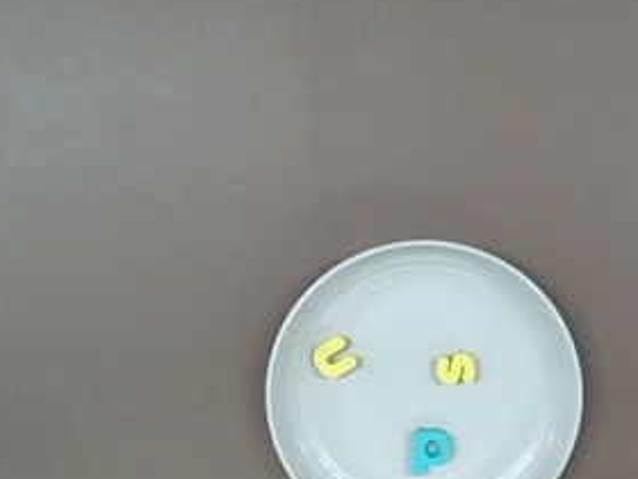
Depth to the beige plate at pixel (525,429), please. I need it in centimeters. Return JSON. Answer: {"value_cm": 54.7}
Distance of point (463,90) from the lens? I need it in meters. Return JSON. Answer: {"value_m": 0.553}
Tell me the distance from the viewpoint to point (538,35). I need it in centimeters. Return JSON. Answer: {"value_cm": 54.4}
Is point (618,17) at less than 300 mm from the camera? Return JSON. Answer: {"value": false}
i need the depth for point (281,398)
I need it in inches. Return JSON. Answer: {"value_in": 22.1}
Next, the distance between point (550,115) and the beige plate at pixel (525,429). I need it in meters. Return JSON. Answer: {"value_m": 0.200}
